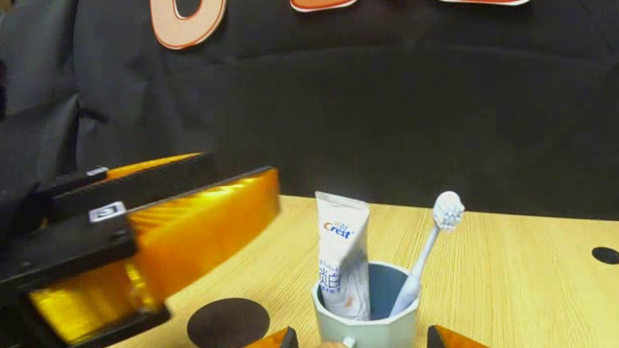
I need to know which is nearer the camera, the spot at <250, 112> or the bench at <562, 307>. Should be the bench at <562, 307>.
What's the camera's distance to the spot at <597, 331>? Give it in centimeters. That's 16.5 cm.
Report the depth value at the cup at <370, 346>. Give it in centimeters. Approximately 16.5 cm.
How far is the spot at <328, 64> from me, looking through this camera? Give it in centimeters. Its depth is about 45.1 cm.
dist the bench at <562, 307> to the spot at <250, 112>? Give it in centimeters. Close to 57.9 cm.
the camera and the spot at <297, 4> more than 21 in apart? no
